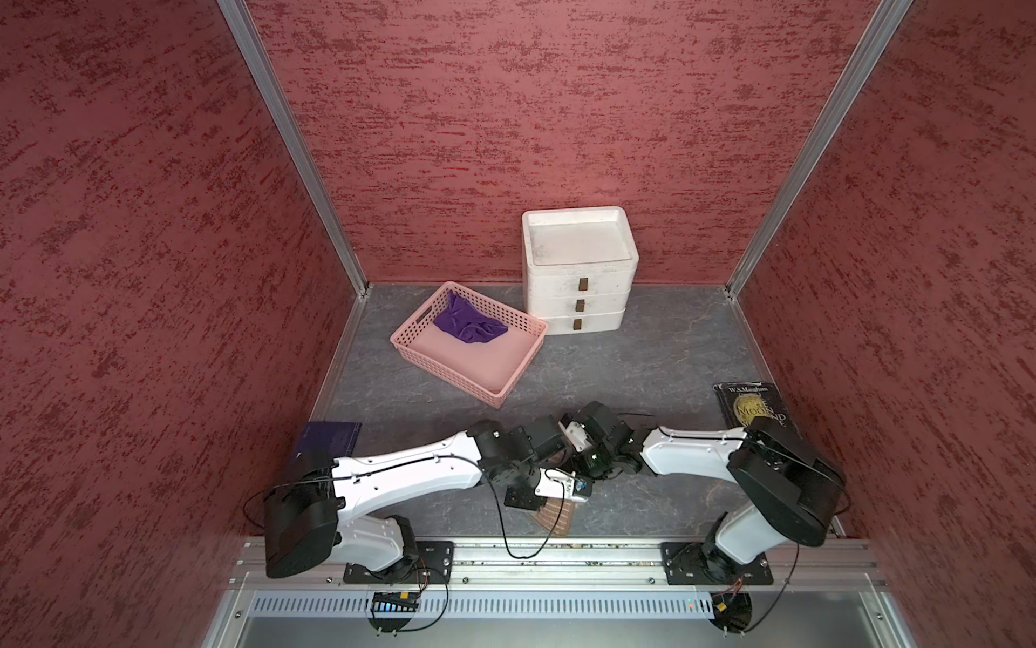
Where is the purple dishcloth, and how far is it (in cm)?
(462, 320), 110.0 cm
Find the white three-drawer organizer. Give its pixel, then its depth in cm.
(577, 288), 97.8 cm
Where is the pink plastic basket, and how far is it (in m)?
(490, 370), 1.039 m
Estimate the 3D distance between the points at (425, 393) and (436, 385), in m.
0.034
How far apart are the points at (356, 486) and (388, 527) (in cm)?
23.6
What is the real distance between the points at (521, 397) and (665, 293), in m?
0.573
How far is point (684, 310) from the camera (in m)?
1.184
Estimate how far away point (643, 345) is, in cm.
109.6
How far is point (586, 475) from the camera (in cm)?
77.6
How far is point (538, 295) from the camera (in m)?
0.986
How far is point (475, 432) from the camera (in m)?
0.549
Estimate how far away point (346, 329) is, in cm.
118.7
